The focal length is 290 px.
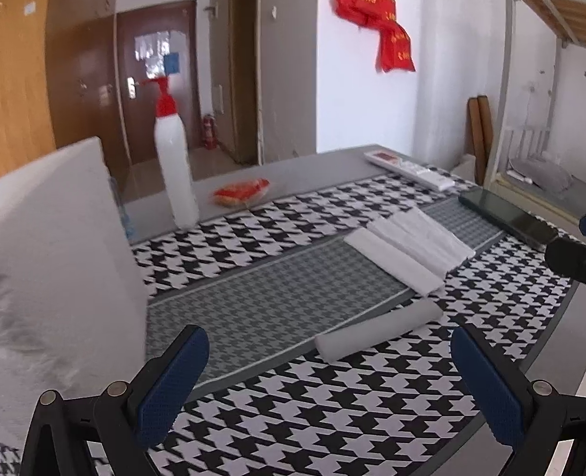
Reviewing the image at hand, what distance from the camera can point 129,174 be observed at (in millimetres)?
2997

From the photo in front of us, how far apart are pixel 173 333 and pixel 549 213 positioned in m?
1.492

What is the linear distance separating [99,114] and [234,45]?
1.344m

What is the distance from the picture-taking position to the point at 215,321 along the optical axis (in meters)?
0.240

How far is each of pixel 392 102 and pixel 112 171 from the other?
2.312 meters

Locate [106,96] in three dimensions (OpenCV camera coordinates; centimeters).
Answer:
(-186.5, -135.5, 216.6)

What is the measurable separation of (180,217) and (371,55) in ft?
4.710

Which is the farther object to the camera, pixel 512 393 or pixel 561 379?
pixel 561 379

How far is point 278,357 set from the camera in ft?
0.679

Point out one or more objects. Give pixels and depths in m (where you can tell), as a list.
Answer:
- white foam box [38,285]
- flat white towel [409,245]: 0.301 m
- rolled white towel [377,327]: 0.210 m

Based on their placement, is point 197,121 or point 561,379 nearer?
point 561,379

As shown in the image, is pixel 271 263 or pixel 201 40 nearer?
pixel 271 263

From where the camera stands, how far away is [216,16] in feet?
8.153

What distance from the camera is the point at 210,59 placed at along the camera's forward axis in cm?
306.0

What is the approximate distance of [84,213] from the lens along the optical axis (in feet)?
0.504

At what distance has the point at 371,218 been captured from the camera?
36.9 cm

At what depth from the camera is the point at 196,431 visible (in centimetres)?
15.6

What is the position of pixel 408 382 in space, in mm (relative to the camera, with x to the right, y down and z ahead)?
(79, 103, 176)
